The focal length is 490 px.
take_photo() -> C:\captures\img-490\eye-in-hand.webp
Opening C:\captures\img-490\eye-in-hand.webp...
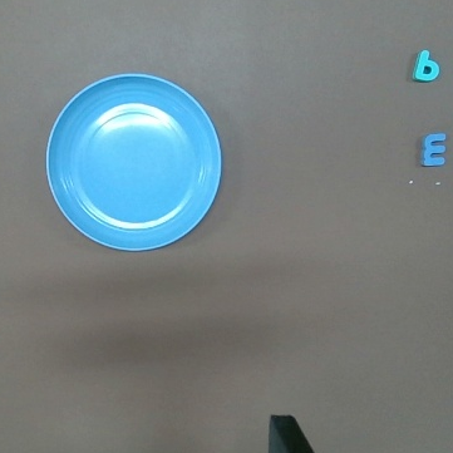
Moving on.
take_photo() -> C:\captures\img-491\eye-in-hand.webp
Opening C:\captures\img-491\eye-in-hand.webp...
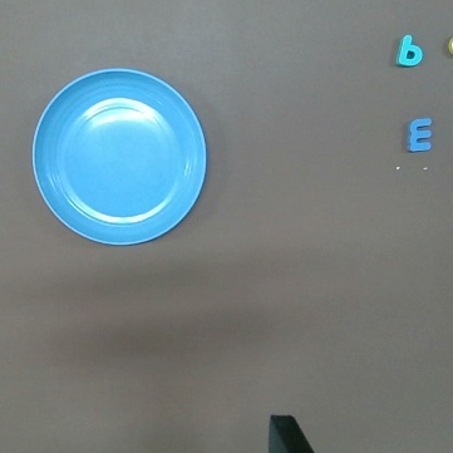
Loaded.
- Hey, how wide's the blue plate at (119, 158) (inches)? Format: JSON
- {"answer_in": 7.9}
